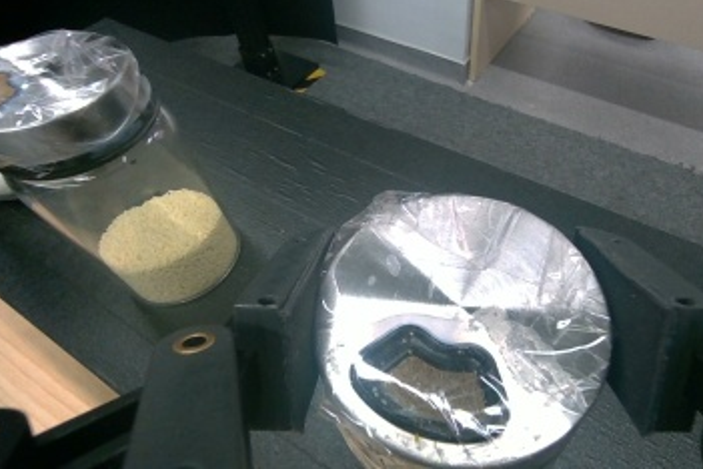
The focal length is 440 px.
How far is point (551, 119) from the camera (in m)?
1.599
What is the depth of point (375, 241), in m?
0.088
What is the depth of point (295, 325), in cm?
7.3
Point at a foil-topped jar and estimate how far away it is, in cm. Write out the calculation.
Position in the image: (463, 297)
Endpoints: (317, 330), (607, 330)
Size in the image = 607 - 317 = 290 px
Physical size ≈ 5.3 cm
Depth = focal length × physical size / size in the image = 440 × 5.3 / 290 = 8.0 cm
